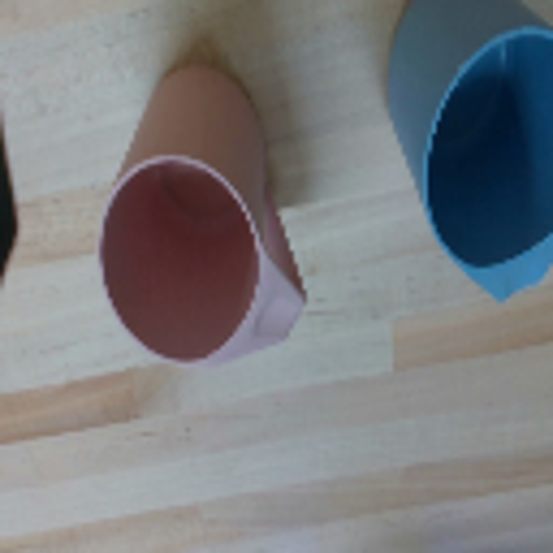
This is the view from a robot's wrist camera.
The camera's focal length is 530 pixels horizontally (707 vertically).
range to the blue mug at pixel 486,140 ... 0.331 m.
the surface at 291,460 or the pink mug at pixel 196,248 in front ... The pink mug at pixel 196,248.
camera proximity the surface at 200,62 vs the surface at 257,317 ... The surface at 257,317.
